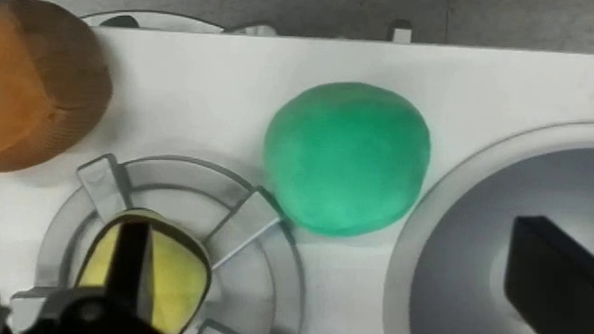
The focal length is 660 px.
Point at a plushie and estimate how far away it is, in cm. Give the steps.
Pixel: (346, 158)
Endpoints: (263, 159), (429, 159)
Apparent span = 429 − 263 = 166 px
Real span ≈ 6.7 cm
Depth = focal length × real span / apparent span = 660 × 6.7 / 166 = 26.6 cm
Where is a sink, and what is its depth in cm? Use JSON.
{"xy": [462, 256], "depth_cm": 30.0}
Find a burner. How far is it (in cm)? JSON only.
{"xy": [244, 227], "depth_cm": 29.6}
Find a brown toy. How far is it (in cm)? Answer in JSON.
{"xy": [13, 89], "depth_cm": 28.1}
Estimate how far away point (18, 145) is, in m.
0.288
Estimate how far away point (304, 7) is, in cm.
76.1
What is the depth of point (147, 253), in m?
0.141
